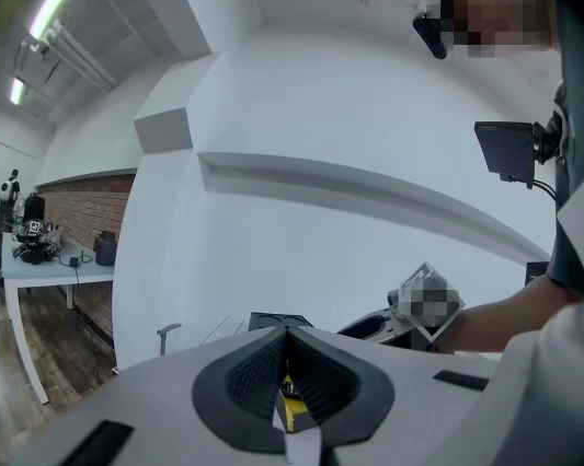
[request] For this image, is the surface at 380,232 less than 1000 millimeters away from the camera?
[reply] Yep.
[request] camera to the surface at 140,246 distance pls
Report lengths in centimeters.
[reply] Estimated at 65.3 centimeters.
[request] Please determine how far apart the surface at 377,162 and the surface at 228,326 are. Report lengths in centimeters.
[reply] Around 92.2 centimeters, point to point.
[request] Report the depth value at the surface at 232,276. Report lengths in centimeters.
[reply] Looks like 79.4 centimeters.
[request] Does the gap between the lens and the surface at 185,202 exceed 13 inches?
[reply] Yep.
